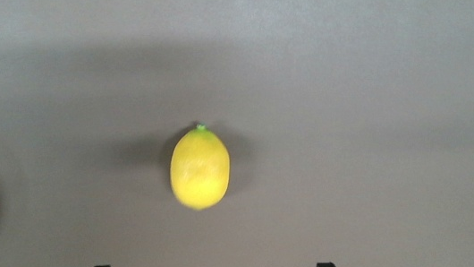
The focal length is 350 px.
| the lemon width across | 5.7 cm |
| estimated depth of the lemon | 33.2 cm |
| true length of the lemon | 8.5 cm |
